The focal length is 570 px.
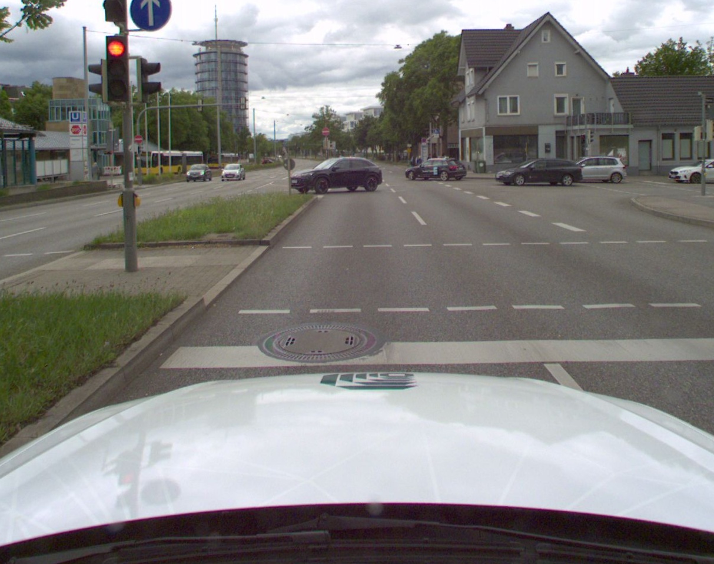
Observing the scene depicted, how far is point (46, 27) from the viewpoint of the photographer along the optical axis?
363 centimetres

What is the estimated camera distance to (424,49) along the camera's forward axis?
2314 inches

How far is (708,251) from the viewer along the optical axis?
29.8ft

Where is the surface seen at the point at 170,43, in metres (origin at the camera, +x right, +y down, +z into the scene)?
(-2.61, -3.26, 7.49)

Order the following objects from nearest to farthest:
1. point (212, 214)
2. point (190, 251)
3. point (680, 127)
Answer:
point (190, 251) → point (212, 214) → point (680, 127)

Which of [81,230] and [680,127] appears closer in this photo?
[81,230]

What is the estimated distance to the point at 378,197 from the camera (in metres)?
21.4

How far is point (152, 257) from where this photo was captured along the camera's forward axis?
9049 millimetres

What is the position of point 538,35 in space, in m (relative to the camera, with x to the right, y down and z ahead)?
(13.84, -18.32, 40.45)

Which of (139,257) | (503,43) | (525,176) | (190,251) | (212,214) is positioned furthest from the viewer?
(503,43)

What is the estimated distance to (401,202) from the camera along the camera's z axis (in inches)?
738

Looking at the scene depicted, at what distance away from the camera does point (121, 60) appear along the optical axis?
284 inches

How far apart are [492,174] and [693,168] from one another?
12.5 meters

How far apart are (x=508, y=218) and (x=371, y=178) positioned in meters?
12.4

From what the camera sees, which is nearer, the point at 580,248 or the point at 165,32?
the point at 165,32

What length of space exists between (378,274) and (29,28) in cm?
498

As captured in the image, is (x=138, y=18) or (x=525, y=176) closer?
(x=138, y=18)

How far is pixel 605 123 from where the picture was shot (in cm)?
3778

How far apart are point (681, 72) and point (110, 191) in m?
46.4

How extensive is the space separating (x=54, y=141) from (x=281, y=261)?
56231 mm

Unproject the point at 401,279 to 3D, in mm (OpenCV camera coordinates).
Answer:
(555, -53, 7315)

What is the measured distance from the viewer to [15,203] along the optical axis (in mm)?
24569

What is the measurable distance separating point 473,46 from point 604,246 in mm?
39903
